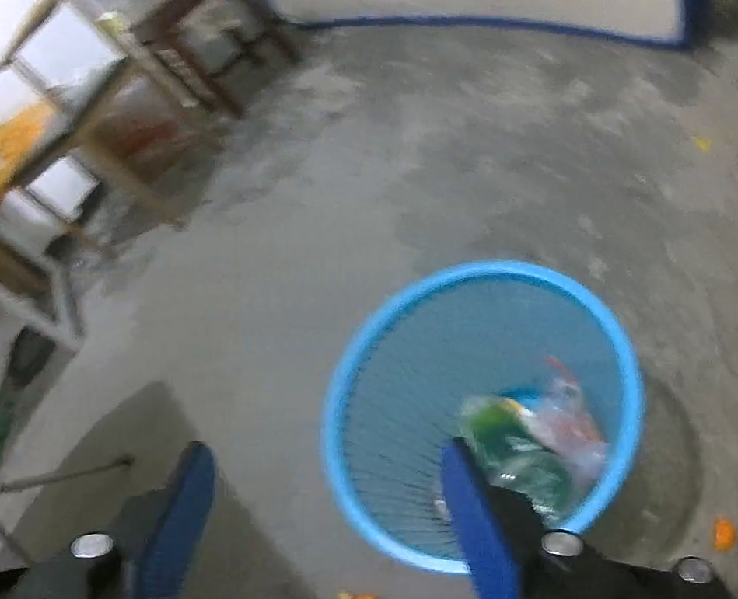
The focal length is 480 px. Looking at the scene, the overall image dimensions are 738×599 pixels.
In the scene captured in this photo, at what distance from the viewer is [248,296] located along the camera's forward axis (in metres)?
0.841

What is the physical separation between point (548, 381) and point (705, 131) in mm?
526

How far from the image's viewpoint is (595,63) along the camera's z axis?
2.522 ft

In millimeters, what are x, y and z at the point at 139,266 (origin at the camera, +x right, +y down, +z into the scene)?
(-582, -92, 1122)

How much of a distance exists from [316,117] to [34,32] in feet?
2.901

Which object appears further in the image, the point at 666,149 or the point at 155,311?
the point at 155,311

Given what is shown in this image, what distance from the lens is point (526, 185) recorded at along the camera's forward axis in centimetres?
68.6

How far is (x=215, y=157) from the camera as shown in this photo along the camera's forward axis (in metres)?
1.233

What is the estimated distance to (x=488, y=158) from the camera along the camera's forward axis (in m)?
0.752

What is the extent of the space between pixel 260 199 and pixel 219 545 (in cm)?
69.6

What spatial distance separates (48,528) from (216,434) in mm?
545

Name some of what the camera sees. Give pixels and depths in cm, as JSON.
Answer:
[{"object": "trash", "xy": [531, 447], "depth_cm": 36.4}, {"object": "wastebasket", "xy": [372, 353], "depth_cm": 42.8}]

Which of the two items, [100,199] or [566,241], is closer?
[566,241]

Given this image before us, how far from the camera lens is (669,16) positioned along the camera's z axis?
0.643m

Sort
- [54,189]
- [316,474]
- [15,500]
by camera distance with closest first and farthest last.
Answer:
1. [316,474]
2. [15,500]
3. [54,189]

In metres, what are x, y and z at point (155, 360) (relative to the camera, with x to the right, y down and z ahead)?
(-0.426, 0.118, 0.882)

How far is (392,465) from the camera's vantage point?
402 millimetres

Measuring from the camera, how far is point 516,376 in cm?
45.3
